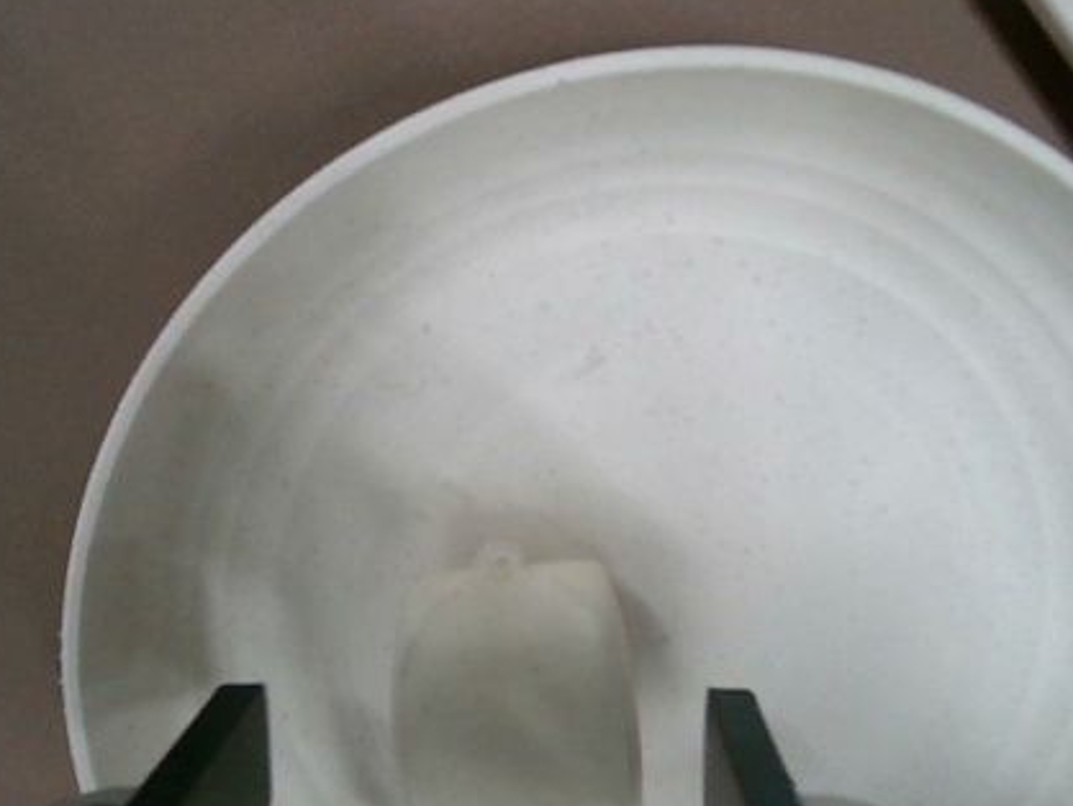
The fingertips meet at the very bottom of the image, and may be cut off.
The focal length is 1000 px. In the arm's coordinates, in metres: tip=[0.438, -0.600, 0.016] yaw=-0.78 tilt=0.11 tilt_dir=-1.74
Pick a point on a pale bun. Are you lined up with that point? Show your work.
Pale bun: at (519, 779)
Going straight down, the gripper lands at: (484, 767)
Error right in the image: about 0.005 m
Error up in the image: about 0.006 m
Image right, in the arm's axes = (cos(yaw), sin(yaw)) = (cos(-0.78), sin(-0.78)) = (0.711, -0.703)
Image up, in the arm's axes = (-sin(yaw), cos(yaw)) = (0.703, 0.711)
Move = error right * image right + error up * image up = 0.005 * (0.711, -0.703) + 0.006 * (0.703, 0.711) = (0.008, 0.001) m
Goal = tip + move = (0.438, -0.600) + (0.008, 0.001) = (0.446, -0.599) m
Distance to move = sqrt(0.008^2 + 0.001^2) = 0.008 m
Lined up (within 0.02 m)? 0.008 < 0.02, so yes
